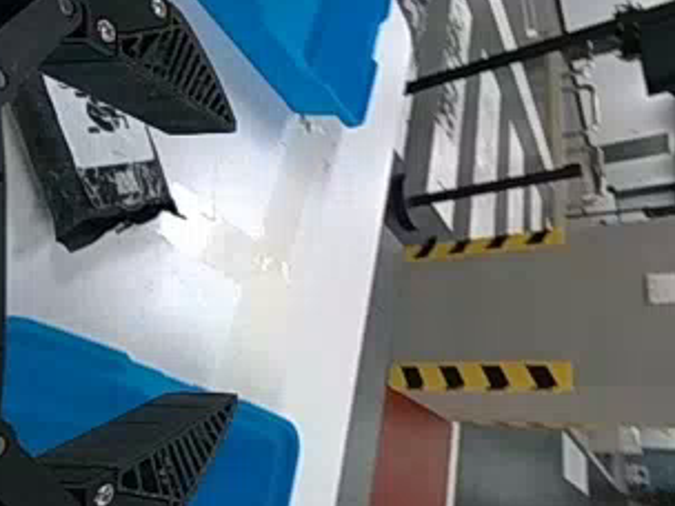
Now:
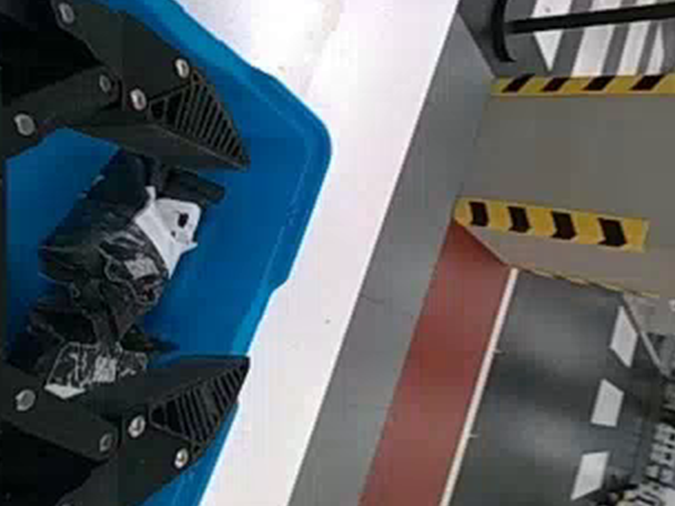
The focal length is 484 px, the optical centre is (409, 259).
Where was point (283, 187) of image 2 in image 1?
[257, 497]
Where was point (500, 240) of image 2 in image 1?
[437, 399]
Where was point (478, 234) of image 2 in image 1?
[415, 396]
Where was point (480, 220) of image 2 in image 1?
[415, 384]
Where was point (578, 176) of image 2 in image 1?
[498, 328]
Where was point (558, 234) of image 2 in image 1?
[492, 385]
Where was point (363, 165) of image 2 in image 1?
[318, 420]
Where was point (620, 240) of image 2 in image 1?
[550, 383]
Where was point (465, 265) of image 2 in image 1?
[407, 430]
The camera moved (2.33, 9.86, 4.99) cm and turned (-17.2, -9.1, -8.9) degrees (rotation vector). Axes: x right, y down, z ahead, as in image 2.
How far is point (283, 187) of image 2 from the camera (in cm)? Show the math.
In image 1: (257, 497)
Lens distortion: small
With the camera's turn undone = (257, 497) rotated by (17.2, 9.1, 8.9) degrees = (327, 314)
Parallax in y = 314 - 187 = 127 px
Pixels from centre = 314 - 259 = 55 px
Depth = (focal length · move down - pixels from centre · move ahead) / parallax = (484 · 9.86 - 55 · 4.99) / 127 = (4772.24 - 274.45) / 127 = 4497.79 / 127 = 35.4 cm
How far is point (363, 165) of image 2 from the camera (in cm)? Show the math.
In image 1: (318, 420)
Lens distortion: small
With the camera's turn undone = (318, 420) rotated by (17.2, 9.1, 8.9) degrees = (387, 259)
Parallax in y = 259 - 165 = 94 px
Pixels from centre = 259 - 259 = 0 px
Depth = (focal length · move down - pixels from centre · move ahead) / parallax = (484 · 9.86 - 0 · 4.99) / 94 = (4772.24 - 0) / 94 = 4772.24 / 94 = 50.8 cm
